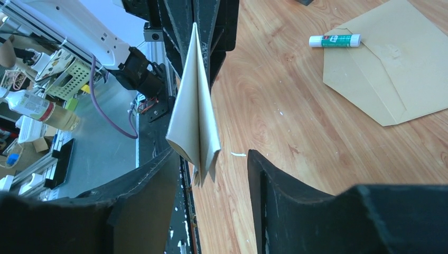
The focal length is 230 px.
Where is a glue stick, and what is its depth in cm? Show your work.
Position in the image: (319, 41)
Opposite edges: (309, 40), (360, 40)
Size in pixels = 360 − 309 = 51 px
Actual size ≈ 8.3 cm
Depth = focal length × actual size ÷ size in pixels = 230 × 8.3 ÷ 51 = 37.4 cm
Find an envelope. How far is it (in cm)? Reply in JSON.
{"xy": [388, 74], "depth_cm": 33.5}
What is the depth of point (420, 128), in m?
0.29
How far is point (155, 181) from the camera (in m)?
0.10
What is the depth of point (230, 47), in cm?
20.1
